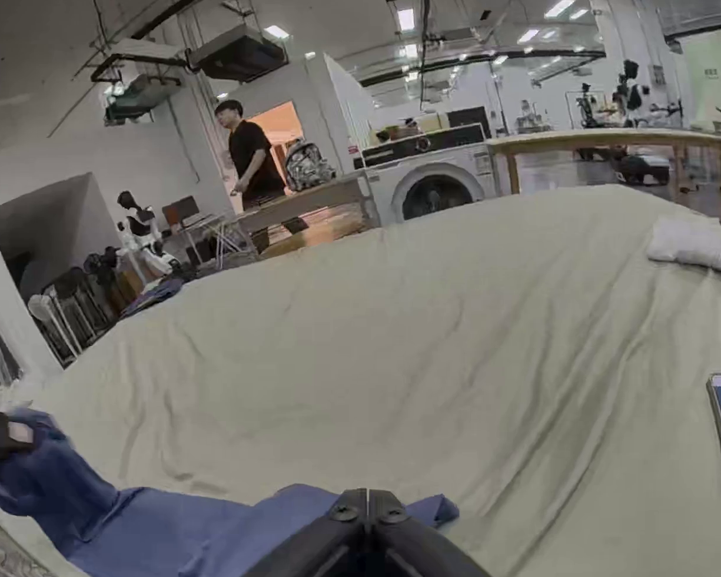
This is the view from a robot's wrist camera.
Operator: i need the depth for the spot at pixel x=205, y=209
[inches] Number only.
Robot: 241.8
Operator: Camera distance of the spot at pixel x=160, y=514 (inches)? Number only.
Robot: 10.3
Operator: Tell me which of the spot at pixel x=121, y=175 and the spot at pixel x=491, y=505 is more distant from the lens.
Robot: spot at pixel x=121, y=175
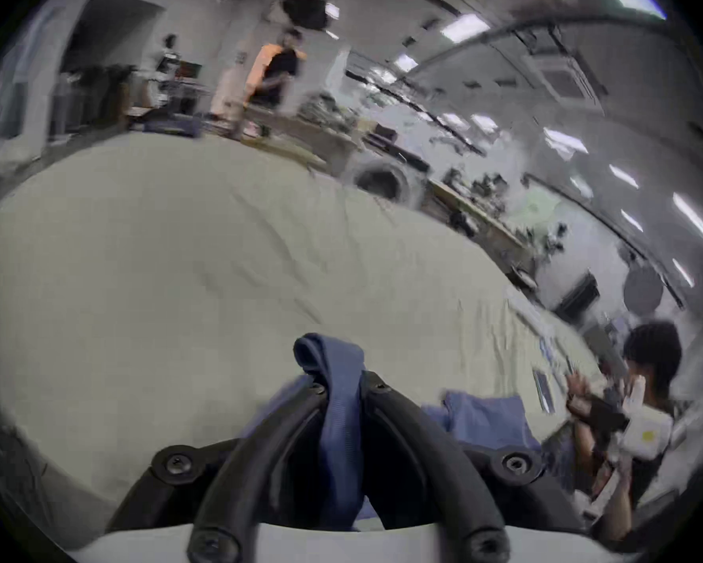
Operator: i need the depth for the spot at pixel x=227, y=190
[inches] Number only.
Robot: 18.3
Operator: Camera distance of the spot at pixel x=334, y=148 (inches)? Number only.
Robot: 58.1
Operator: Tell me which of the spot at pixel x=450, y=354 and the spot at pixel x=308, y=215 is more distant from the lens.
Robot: spot at pixel x=308, y=215
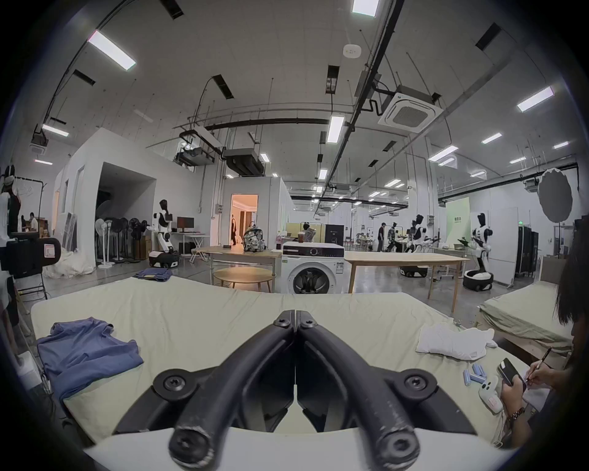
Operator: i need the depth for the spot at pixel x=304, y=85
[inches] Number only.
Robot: 153.3
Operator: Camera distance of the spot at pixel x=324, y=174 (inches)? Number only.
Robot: 288.4
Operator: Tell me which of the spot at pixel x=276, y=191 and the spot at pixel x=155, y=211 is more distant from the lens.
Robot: spot at pixel x=276, y=191
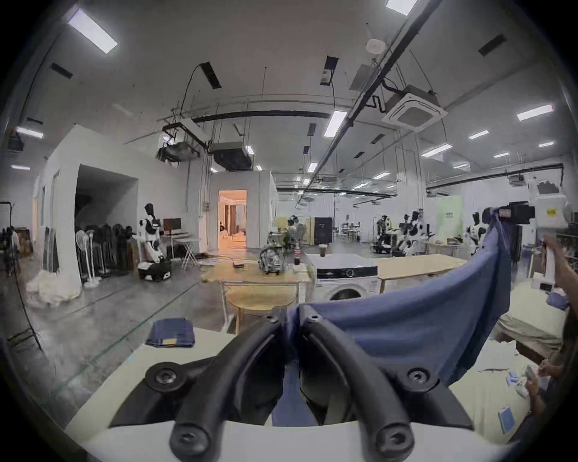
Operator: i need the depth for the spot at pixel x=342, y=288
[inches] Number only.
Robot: 54.5
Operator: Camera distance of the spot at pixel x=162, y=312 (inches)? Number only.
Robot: 69.0
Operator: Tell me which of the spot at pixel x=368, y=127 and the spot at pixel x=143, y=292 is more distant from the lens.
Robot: spot at pixel x=368, y=127
